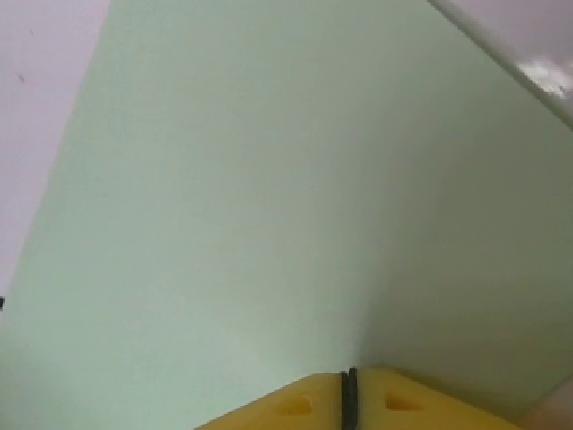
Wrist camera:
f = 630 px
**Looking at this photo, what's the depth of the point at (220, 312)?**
4.6 inches.

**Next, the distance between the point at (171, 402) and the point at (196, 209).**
1.8 inches.

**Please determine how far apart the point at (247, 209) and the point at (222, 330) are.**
1.0 inches.

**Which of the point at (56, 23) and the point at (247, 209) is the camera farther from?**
The point at (56, 23).

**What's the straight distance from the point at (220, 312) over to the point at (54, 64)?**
2.4 inches.

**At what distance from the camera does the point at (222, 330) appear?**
4.6 inches.

